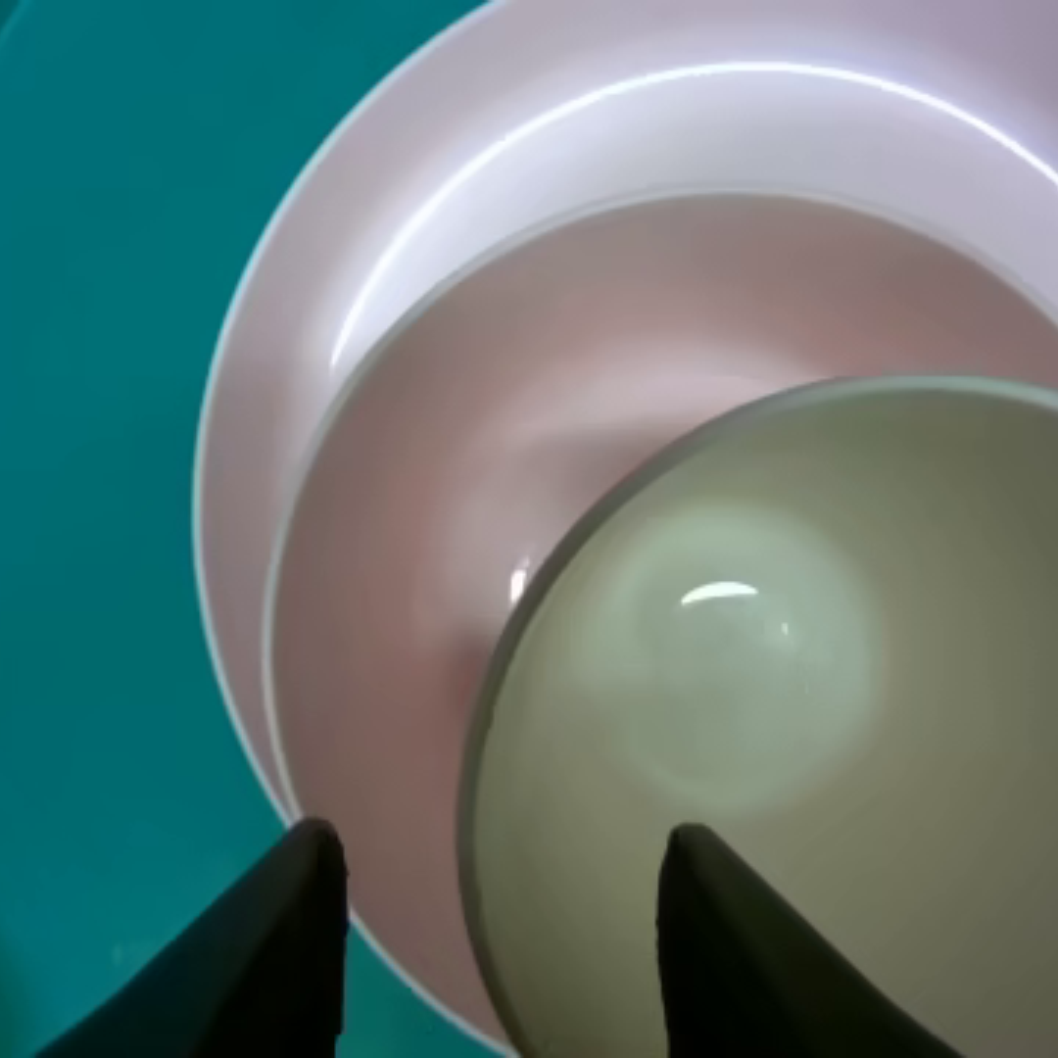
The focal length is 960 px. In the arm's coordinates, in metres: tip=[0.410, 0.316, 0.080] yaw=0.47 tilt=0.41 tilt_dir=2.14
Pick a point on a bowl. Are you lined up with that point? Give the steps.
Bowl: at (921, 645)
Going straight down, the gripper lands at: (517, 704)
Error right in the image ≈ 0.061 m
Error up in the image ≈ 0.016 m
Image right, in the arm's axes = (cos(yaw), sin(yaw)) = (cos(0.47), sin(0.47)) = (0.892, 0.453)
Image up, in the arm's axes = (-sin(yaw), cos(yaw)) = (-0.453, 0.892)
Move = error right × image right + error up × image up = 0.061 × (0.892, 0.453) + 0.016 × (-0.453, 0.892) = (0.047, 0.042) m
Target = tip + move = (0.410, 0.316) + (0.047, 0.042) = (0.457, 0.358) m
Length of the move = √(0.047² + 0.042²) = 0.063 m
Lined up (within 0.02 m)? 0.063 ≥ 0.02, so no
